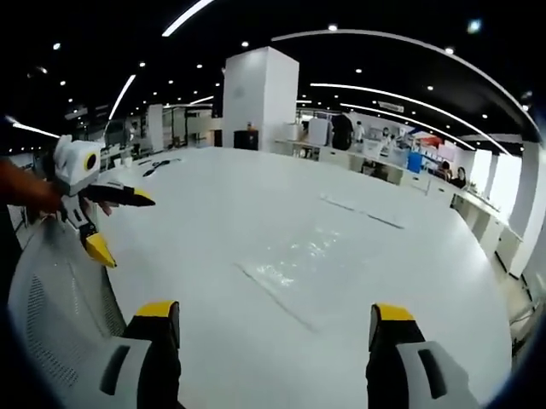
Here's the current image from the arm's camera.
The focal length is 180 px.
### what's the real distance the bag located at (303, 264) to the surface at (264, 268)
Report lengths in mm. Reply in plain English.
That's roughly 68 mm.

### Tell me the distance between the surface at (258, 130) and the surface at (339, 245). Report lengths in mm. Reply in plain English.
The distance is about 2601 mm.

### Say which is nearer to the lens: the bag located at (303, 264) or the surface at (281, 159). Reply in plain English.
That's the bag located at (303, 264).

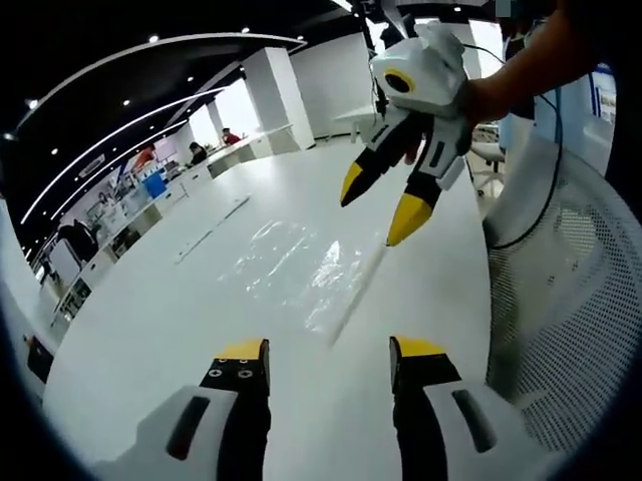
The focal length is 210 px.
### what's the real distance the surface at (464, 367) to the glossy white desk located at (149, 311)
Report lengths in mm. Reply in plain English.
That's roughly 513 mm.

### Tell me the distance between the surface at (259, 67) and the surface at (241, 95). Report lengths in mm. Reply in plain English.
The distance is about 1293 mm.

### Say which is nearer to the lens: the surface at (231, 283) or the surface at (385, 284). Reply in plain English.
That's the surface at (385, 284).

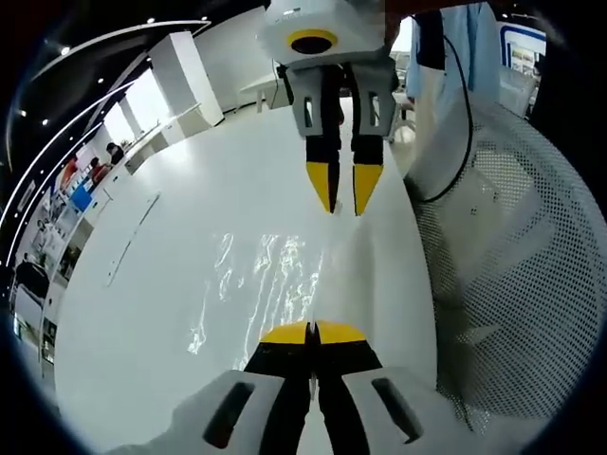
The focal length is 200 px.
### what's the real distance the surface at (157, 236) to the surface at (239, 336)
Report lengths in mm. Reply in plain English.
That's roughly 293 mm.

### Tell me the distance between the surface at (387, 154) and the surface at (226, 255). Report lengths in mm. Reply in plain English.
The distance is about 311 mm.

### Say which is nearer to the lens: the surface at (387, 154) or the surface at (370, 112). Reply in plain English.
That's the surface at (370, 112).

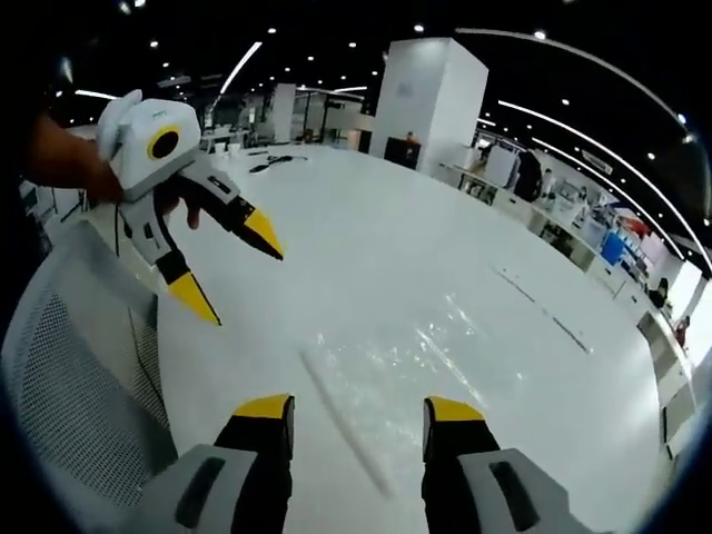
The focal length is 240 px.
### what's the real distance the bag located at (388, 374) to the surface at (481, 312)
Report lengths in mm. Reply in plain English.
That's roughly 194 mm.

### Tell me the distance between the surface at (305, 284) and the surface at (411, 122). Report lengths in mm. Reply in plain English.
The distance is about 2729 mm.

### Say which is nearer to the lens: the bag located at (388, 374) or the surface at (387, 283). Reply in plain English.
That's the bag located at (388, 374).

